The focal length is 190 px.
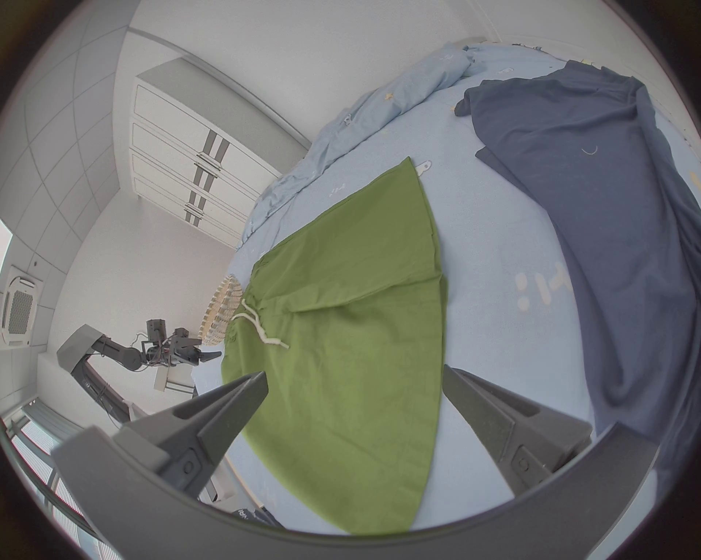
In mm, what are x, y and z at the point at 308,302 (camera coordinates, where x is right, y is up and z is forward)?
(-54, -29, 248)

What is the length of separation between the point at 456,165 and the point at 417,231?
0.129 m

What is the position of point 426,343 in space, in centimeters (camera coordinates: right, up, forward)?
(6.6, -5.3, 14.9)

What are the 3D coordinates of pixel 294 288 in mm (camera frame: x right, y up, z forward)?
(-91, -13, 309)

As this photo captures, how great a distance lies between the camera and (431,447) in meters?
0.109

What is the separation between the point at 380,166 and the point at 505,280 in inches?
13.22

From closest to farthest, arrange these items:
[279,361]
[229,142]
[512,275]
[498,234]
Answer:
[512,275], [498,234], [279,361], [229,142]

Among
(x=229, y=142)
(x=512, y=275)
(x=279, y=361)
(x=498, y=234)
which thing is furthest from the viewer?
(x=229, y=142)

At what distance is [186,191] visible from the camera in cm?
142.5

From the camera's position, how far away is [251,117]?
1.110 meters

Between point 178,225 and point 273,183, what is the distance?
7.423 feet

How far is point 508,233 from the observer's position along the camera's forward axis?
0.141 m

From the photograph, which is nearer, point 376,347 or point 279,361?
point 376,347

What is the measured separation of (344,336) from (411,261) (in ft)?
0.372

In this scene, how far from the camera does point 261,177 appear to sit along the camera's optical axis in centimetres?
129.6

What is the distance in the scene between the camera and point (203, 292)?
241.5cm

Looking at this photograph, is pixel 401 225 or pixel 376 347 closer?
pixel 376 347

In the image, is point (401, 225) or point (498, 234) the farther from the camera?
point (401, 225)

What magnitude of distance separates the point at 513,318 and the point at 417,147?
33.4cm

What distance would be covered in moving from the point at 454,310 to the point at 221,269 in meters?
3.058

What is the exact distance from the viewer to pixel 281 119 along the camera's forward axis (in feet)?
4.116

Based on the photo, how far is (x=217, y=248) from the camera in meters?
2.375

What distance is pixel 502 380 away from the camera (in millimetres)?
103
